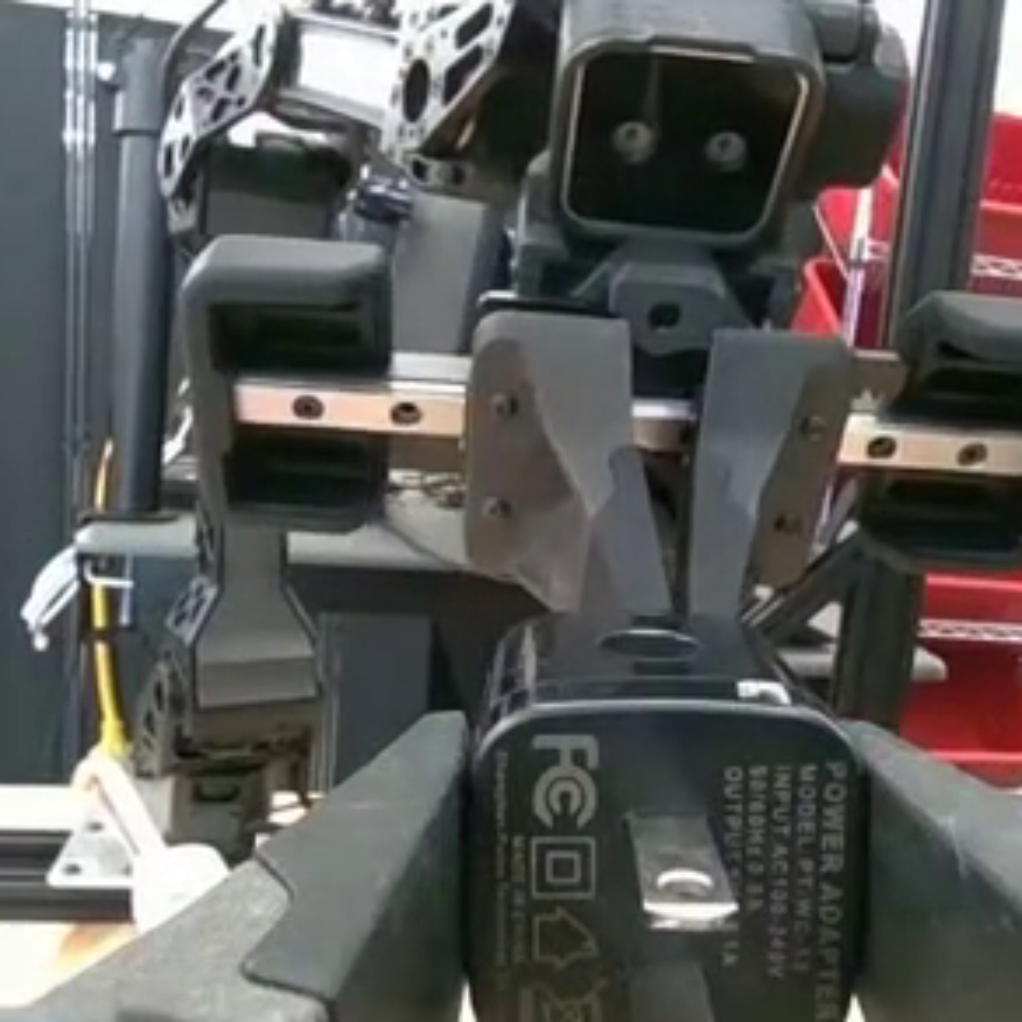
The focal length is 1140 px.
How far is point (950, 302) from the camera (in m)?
0.231
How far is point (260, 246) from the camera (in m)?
0.222
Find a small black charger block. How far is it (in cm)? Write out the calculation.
Location: (670, 803)
Endpoints: (466, 851), (861, 864)
Apparent size = sqrt((861 - 466)**2 + (864 - 851)**2) = 395 px
Actual size ~ 3.2 cm
Depth = focal length * actual size / apparent size = 1140 * 3.2 / 395 = 9.2 cm
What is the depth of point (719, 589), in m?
0.189
